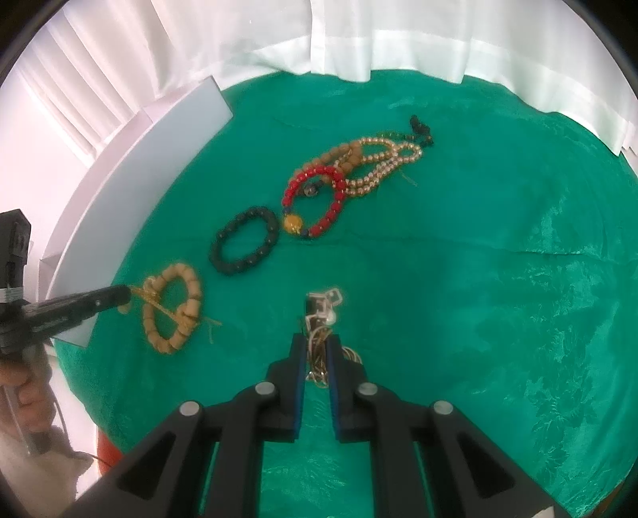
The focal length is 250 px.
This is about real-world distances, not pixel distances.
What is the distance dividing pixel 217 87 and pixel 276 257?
0.35 meters

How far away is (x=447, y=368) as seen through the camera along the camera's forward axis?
0.14 m

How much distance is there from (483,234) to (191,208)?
1.091 feet

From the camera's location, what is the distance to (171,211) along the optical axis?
299mm

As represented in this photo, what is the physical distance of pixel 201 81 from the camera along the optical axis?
28.5 cm

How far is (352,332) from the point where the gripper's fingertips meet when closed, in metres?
0.05

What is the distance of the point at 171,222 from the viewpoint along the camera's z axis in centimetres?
28.8

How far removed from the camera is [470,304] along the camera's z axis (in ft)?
0.51

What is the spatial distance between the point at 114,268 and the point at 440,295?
42.2 cm

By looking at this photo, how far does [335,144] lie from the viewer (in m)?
0.26

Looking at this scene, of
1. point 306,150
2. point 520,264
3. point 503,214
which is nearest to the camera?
point 520,264

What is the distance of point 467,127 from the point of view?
0.23 meters

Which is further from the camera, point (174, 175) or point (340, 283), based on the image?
point (174, 175)

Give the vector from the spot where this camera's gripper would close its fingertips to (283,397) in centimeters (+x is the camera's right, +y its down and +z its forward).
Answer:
(-1.1, 0.3, -5.7)

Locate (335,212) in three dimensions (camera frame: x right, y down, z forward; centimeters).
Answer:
(2.0, -5.6, 21.6)

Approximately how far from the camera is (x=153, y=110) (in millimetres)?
399

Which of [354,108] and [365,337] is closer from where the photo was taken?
[365,337]

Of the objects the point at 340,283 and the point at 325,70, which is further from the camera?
the point at 325,70

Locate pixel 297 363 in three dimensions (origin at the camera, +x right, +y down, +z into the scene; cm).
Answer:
(-0.6, 3.3, 8.7)

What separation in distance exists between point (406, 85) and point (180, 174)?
40.5 cm

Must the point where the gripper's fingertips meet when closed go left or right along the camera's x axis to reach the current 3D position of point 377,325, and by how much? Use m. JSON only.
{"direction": "right", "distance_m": 0.045}

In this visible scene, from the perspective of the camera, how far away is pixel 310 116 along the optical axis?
30.4 cm

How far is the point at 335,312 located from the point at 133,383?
0.797 ft

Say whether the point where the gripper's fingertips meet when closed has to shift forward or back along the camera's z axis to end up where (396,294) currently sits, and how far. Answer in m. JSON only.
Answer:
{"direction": "forward", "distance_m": 0.047}

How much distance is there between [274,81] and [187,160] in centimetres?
27.1

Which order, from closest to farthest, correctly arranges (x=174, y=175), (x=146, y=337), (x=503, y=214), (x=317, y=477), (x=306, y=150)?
1. (x=317, y=477)
2. (x=503, y=214)
3. (x=146, y=337)
4. (x=306, y=150)
5. (x=174, y=175)

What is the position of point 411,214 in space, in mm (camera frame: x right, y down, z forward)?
(86, -52, 199)
